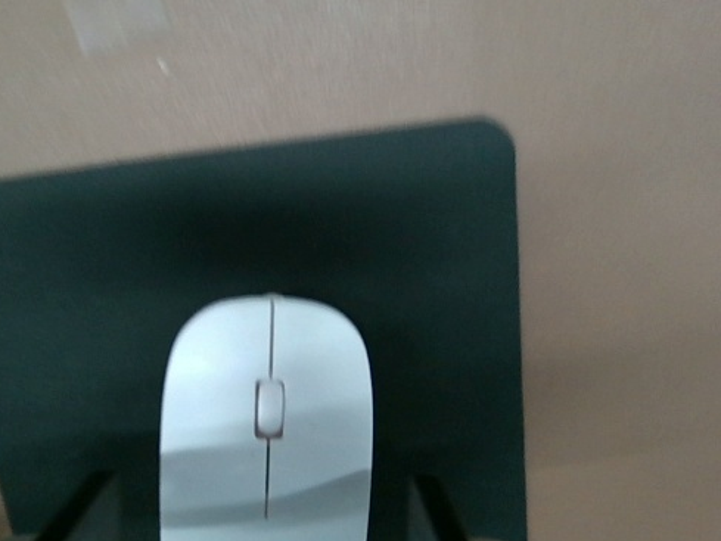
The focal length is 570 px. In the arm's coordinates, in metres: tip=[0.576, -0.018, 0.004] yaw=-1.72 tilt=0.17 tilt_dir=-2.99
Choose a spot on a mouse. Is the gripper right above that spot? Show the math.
Mouse: pixel (264, 429)
Where the gripper would land: (265, 493)
Error right in the picture ≈ 0.001 m
Error up in the picture ≈ 0.022 m
Picture right, in the arm's axes = (cos(yaw), sin(yaw)) = (cos(-1.72), sin(-1.72)) = (-0.149, -0.989)
Picture up, in the arm's axes = (-sin(yaw), cos(yaw)) = (0.989, -0.149)
Move = error right · picture right + error up · picture up = 0.001 · (-0.149, -0.989) + 0.022 · (0.989, -0.149) = (0.022, -0.004) m
New position = tip + move = (0.576, -0.018) + (0.022, -0.004) = (0.598, -0.022) m
Length of the move = √(0.022² + (-0.004)²) = 0.022 m
Lined up (within 0.02 m)? 0.022 ≥ 0.02, so no
